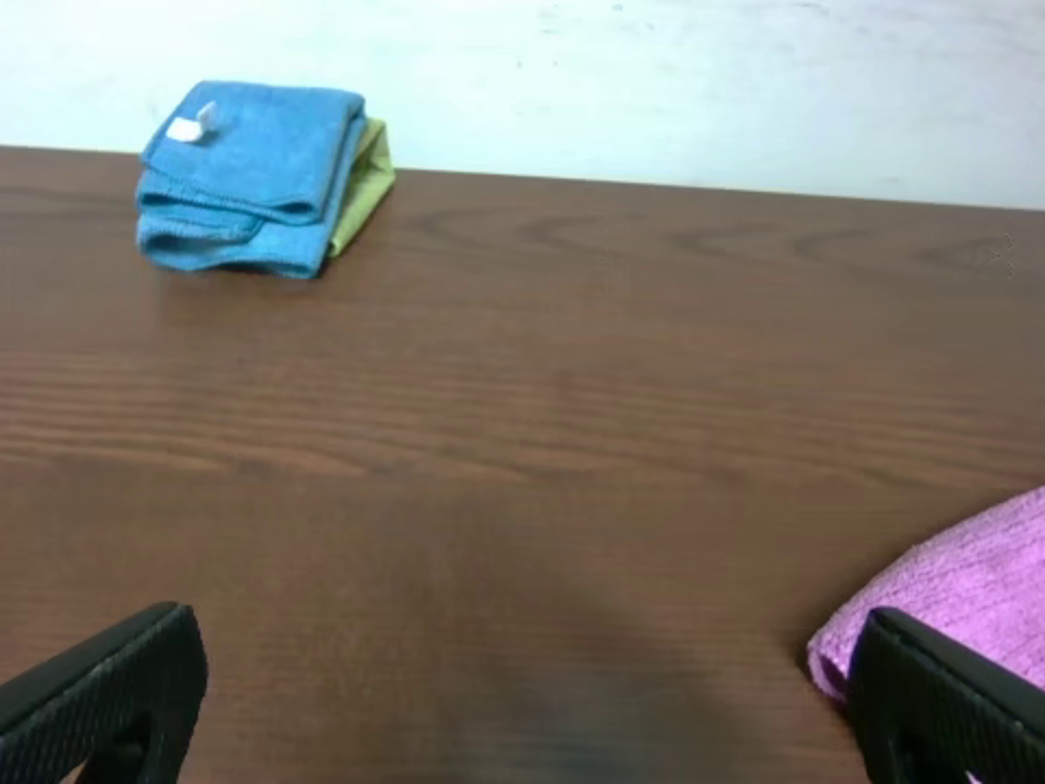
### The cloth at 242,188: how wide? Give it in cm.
About 11.9cm.

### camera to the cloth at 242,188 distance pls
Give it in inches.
About 17.1in.

